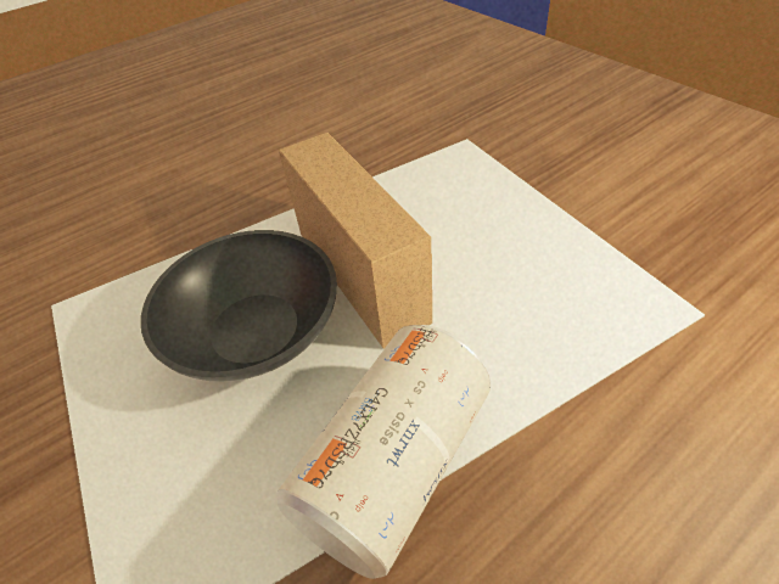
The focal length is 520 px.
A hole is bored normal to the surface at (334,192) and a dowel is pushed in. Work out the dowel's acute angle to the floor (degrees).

90 degrees

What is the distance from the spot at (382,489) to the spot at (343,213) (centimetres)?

17 centimetres

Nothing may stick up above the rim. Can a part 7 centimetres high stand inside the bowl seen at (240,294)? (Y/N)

N

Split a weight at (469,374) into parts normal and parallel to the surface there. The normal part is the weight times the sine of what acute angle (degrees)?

43 degrees

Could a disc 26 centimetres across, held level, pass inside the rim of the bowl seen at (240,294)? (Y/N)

N

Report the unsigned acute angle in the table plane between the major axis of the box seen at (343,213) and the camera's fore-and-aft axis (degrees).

25 degrees

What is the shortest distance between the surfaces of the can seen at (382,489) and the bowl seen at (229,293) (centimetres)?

4 centimetres

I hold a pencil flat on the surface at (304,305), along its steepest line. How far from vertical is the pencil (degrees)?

52 degrees

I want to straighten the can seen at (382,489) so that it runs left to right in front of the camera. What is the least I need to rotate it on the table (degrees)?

58 degrees

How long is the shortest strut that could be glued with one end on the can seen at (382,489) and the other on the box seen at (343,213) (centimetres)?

2 centimetres

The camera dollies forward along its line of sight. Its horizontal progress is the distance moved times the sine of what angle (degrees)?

42 degrees

